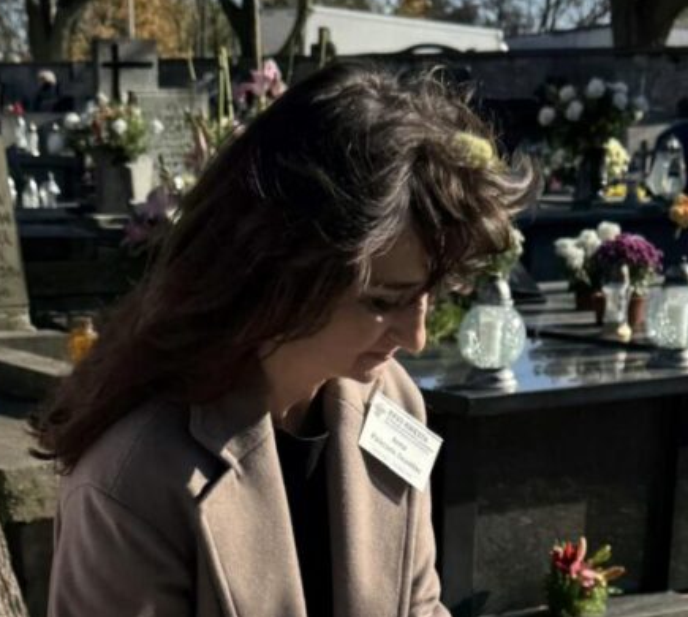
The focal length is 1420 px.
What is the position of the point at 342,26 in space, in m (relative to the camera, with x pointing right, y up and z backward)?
(-0.04, 9.29, -48.11)

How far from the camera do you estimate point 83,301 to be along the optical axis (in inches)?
506

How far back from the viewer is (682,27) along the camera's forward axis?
46.9 meters

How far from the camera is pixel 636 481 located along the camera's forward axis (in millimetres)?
6142

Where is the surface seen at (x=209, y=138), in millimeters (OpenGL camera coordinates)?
(-719, 903, -7727)

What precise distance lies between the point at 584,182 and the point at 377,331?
12.6 meters

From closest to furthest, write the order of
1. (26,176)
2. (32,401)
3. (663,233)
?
(32,401), (663,233), (26,176)

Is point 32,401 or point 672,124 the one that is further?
point 672,124

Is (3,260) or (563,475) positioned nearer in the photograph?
(563,475)

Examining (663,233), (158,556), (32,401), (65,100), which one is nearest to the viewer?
(158,556)

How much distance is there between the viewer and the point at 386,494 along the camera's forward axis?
228cm

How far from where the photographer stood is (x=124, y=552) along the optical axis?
1.98m

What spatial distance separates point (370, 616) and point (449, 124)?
0.76m

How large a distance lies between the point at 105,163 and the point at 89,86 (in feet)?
29.9

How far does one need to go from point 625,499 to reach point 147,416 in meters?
4.37

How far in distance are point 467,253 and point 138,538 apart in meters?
0.66

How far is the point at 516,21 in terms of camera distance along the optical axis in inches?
2513

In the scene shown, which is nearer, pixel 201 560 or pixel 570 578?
pixel 201 560

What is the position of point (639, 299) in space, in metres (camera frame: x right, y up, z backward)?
(1.48, 0.04, -7.12)

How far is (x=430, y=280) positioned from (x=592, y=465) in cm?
399

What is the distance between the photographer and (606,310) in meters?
7.36

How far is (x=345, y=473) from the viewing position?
2228 mm

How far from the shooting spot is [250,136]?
83.3 inches
